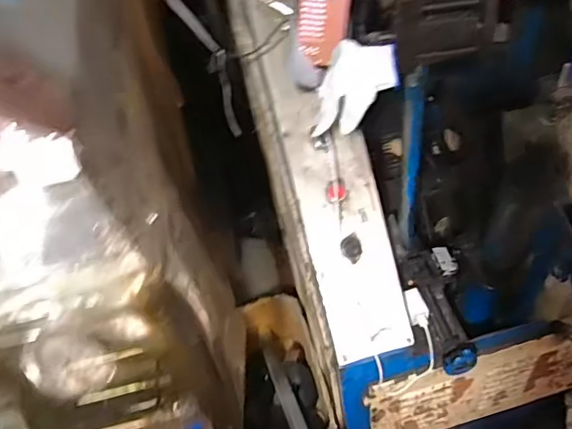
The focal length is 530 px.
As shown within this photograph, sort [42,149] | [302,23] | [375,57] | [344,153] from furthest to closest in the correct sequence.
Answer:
[344,153] > [302,23] > [375,57] > [42,149]

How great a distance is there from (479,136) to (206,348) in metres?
0.572

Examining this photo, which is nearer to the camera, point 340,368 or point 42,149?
point 42,149

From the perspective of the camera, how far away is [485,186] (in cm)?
88.8

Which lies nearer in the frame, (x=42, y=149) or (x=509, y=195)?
(x=42, y=149)

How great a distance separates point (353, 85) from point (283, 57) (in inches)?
9.09

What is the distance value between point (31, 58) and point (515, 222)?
2.360 ft

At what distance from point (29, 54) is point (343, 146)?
1.719 feet

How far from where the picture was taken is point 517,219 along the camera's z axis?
2.775 ft

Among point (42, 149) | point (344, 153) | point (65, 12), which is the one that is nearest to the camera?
point (42, 149)

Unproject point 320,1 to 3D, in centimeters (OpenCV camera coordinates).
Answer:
(5.2, -28.8, 75.8)

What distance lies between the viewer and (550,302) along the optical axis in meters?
0.857

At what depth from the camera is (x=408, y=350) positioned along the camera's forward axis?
2.714 ft

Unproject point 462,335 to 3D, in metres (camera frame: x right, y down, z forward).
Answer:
(0.306, 0.209, 0.872)

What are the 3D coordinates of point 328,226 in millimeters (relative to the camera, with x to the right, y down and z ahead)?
(70, 20, 835)

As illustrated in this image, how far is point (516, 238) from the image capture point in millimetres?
858

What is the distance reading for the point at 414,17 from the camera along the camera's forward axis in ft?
2.035

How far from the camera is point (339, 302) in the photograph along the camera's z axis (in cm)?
83.2

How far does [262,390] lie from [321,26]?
79.9 cm

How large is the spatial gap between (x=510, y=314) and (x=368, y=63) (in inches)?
21.43

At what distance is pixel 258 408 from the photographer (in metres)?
1.203

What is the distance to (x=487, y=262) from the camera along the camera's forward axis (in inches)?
35.80
